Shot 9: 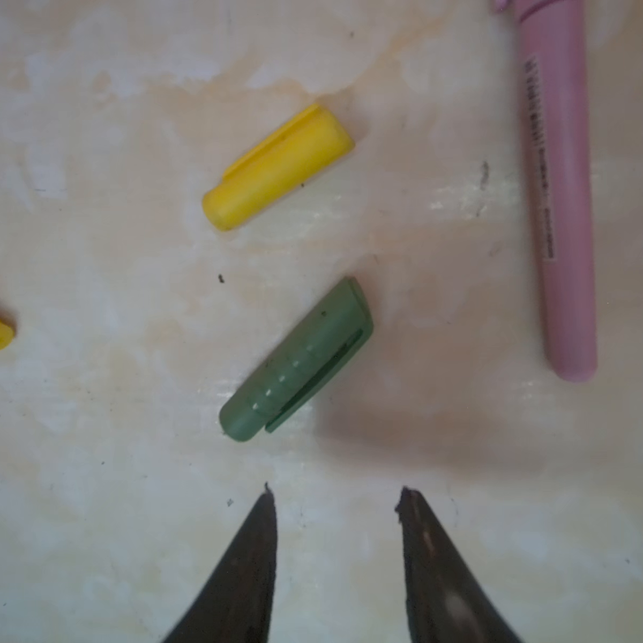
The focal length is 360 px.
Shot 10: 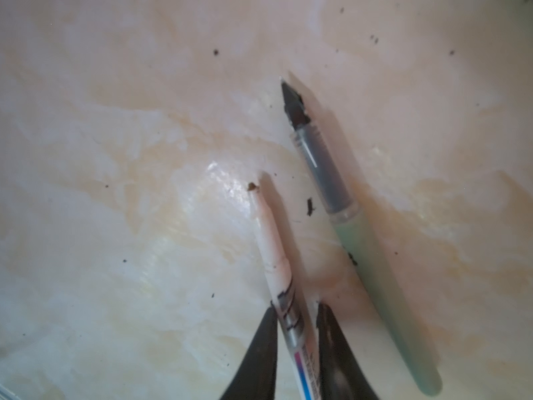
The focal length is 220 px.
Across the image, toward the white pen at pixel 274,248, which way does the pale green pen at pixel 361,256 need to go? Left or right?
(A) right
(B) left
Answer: (B)
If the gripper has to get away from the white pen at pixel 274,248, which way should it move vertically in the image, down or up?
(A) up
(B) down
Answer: (B)
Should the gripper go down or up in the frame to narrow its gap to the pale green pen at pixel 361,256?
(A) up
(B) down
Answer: (A)
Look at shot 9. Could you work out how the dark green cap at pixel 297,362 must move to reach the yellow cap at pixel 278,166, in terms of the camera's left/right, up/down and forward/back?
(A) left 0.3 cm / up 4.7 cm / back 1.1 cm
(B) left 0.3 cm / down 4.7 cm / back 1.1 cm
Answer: (A)
